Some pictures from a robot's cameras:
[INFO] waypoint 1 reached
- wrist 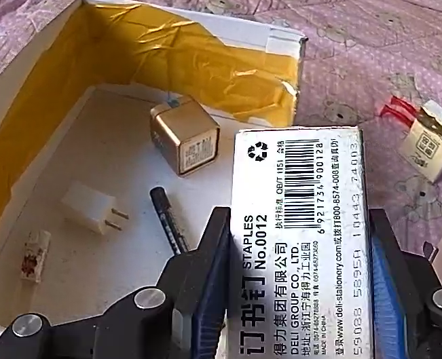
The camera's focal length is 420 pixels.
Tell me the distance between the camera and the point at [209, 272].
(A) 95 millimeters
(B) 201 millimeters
A

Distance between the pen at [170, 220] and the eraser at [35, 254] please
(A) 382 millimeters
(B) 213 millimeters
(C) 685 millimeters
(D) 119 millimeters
D

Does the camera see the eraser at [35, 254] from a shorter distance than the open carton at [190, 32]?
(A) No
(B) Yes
B

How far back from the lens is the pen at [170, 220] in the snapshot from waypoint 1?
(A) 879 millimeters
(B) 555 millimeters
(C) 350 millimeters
C

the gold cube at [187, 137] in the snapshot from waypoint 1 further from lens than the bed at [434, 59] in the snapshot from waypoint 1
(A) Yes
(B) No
B

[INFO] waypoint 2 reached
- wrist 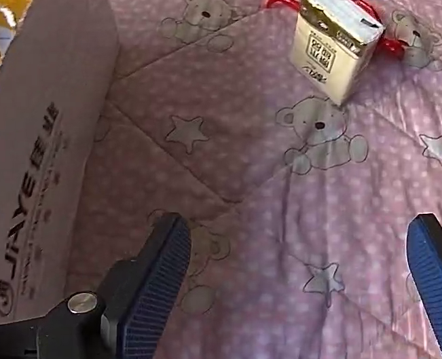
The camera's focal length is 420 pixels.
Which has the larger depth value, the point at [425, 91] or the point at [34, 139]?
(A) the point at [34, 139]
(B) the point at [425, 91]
B

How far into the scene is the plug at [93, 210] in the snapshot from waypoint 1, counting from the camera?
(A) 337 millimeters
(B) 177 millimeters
A

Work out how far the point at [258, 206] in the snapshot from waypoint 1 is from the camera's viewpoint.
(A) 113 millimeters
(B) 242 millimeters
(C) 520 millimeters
A

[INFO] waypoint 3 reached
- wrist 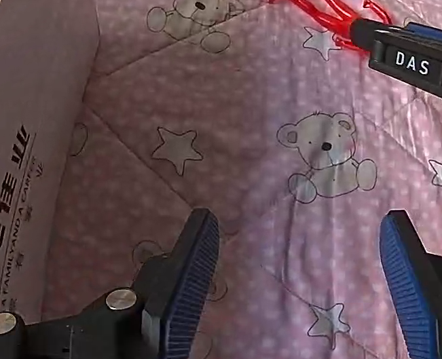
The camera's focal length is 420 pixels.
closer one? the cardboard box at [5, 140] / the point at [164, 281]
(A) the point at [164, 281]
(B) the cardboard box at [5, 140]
A

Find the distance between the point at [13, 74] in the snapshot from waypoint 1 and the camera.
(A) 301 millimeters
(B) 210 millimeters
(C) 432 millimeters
A

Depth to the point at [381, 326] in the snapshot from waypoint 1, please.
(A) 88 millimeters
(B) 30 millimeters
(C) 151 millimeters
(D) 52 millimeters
A

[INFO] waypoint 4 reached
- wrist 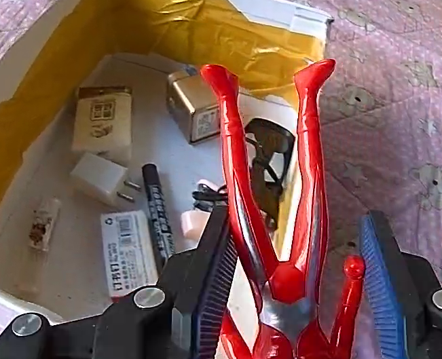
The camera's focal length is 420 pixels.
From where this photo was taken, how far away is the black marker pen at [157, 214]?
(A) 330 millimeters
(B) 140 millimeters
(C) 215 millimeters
A

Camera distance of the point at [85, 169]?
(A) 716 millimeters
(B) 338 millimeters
B

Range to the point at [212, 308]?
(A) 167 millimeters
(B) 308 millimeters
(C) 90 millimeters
C

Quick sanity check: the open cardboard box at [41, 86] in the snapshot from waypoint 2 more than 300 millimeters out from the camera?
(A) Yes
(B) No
B

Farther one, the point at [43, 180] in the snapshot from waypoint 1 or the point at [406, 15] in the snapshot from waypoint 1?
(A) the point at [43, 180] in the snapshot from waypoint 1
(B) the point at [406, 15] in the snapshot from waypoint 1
B

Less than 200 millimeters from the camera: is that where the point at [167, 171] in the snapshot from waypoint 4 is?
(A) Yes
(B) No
B

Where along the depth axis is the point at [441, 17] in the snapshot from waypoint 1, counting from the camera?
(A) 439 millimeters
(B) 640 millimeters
B

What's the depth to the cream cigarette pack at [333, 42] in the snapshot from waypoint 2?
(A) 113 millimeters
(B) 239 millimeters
B

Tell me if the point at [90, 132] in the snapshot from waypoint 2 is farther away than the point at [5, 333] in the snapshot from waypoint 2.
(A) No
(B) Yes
B

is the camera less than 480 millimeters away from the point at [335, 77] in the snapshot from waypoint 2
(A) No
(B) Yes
B

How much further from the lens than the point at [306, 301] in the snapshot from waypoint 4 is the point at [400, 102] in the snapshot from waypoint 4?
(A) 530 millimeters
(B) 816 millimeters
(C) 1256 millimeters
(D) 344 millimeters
D

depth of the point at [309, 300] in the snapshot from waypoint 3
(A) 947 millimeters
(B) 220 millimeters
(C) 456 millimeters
B

